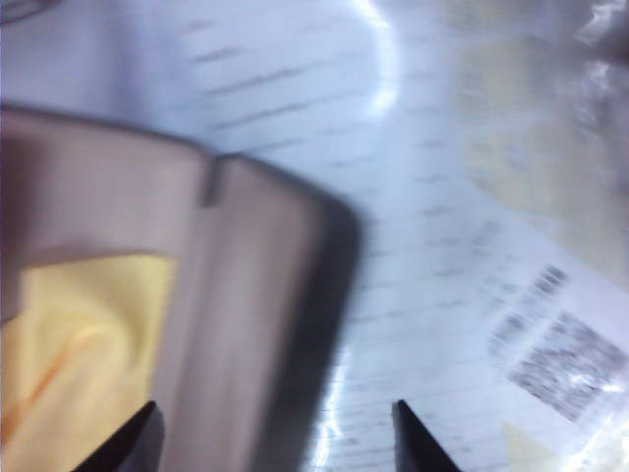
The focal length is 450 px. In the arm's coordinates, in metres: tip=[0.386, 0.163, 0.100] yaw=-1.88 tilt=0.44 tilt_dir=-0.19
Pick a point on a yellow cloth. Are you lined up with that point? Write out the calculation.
Yellow cloth: at (80, 346)
Going straight down, the gripper lands at: (305, 323)
Error right in the image ≈ -0.079 m
Error up in the image ≈ -0.010 m
Image right, in the arm's axes = (cos(yaw), sin(yaw)) = (cos(-1.88), sin(-1.88)) = (-0.304, -0.953)
Image up, in the arm's axes = (-sin(yaw), cos(yaw)) = (0.953, -0.304)
Move = error right * image right + error up * image up = -0.079 * (-0.304, -0.953) + (-0.010) * (0.953, -0.304) = (0.014, 0.078) m
New position = tip + move = (0.386, 0.163) + (0.014, 0.078) = (0.400, 0.241) m
Length of the move = sqrt(0.014^2 + 0.078^2) = 0.079 m
Lined up (within 0.02 m)? 0.079 >= 0.02, so no
